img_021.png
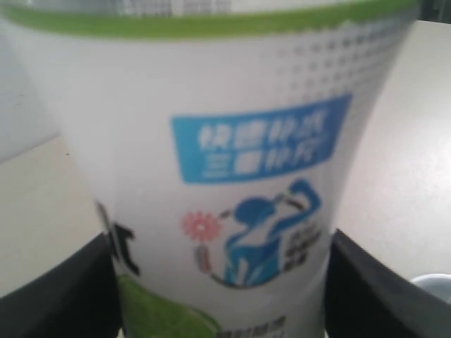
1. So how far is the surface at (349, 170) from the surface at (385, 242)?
~6.2 cm
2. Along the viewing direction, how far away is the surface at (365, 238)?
~19.4 cm
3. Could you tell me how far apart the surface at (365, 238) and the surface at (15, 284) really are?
~18.3 cm
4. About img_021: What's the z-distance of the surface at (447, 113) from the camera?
~31.5 cm
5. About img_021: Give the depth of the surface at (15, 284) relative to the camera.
~17.2 cm
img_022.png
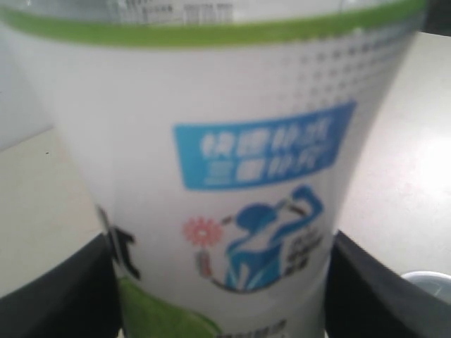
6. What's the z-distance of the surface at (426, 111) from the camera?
~34.7 cm
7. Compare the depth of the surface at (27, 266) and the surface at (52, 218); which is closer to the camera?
the surface at (27, 266)
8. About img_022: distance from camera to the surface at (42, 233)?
~19.8 cm
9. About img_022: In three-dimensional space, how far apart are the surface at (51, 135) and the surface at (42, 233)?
~11.2 cm
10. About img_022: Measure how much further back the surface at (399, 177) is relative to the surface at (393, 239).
~5.1 cm
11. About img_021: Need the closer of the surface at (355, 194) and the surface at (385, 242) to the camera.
the surface at (385, 242)
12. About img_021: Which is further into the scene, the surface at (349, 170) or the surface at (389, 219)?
the surface at (349, 170)
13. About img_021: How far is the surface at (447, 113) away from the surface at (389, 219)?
~16.9 cm
